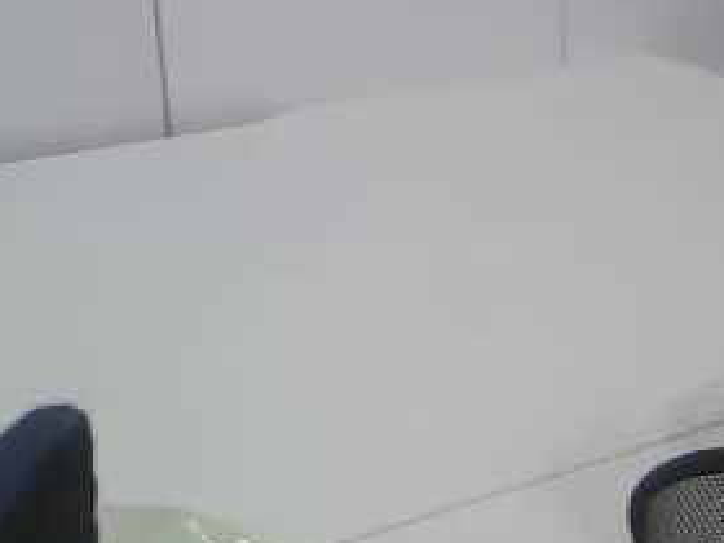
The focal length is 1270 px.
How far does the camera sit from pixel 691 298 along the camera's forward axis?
72.6cm

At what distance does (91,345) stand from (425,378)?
190mm

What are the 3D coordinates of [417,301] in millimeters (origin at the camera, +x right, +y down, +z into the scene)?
(32, 17, 741)

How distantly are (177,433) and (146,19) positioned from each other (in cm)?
47.6

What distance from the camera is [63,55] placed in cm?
99.0

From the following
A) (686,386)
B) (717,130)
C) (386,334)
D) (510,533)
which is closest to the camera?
(510,533)

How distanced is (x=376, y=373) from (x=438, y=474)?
10.1 centimetres

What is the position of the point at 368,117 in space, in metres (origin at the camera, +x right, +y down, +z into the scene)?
(0.005, -0.130, 1.067)

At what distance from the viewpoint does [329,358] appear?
0.69 meters

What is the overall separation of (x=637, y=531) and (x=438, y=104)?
764mm

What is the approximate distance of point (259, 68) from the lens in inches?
41.52

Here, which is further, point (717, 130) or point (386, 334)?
point (717, 130)

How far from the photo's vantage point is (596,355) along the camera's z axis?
0.67 m

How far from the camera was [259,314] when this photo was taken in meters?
0.74

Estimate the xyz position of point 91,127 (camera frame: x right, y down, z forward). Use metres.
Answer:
(-0.216, -0.115, 1.021)

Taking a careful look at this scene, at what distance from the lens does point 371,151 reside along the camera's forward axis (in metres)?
0.99

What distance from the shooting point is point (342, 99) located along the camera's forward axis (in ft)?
3.59

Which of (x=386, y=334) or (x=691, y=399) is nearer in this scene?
(x=691, y=399)

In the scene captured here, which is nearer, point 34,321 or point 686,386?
point 686,386

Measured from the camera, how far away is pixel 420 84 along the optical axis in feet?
3.67

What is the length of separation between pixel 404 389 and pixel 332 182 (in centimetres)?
31.1

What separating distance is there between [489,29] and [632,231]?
0.36m

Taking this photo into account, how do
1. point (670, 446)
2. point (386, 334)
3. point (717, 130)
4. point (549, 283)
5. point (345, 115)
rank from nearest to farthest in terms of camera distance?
point (670, 446) → point (386, 334) → point (549, 283) → point (717, 130) → point (345, 115)
